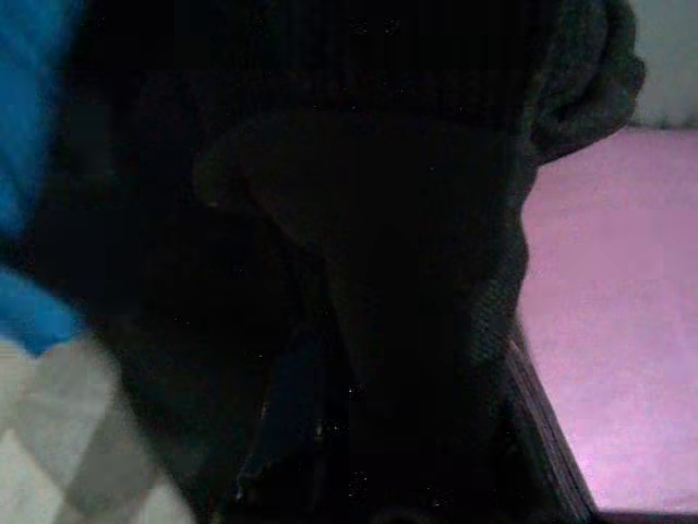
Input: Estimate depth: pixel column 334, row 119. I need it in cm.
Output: approx. 5.8 cm
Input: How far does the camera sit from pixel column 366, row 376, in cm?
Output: approx. 6.1 cm
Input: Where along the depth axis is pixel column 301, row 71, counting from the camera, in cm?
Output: approx. 5.9 cm
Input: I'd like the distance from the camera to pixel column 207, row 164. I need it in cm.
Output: approx. 7.0 cm
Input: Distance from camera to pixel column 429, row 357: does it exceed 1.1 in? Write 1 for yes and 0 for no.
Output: 1
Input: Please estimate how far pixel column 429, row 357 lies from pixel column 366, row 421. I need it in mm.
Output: approx. 13 mm
